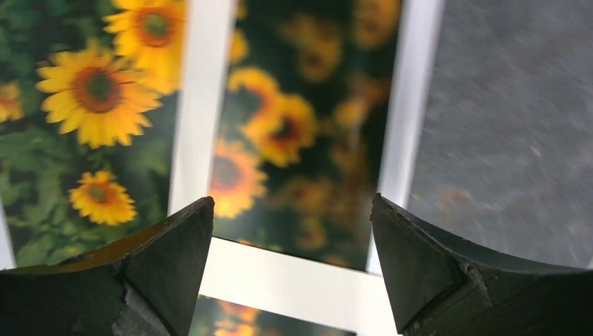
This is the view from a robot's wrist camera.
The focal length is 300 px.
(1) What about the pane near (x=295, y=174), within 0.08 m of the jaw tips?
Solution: yes
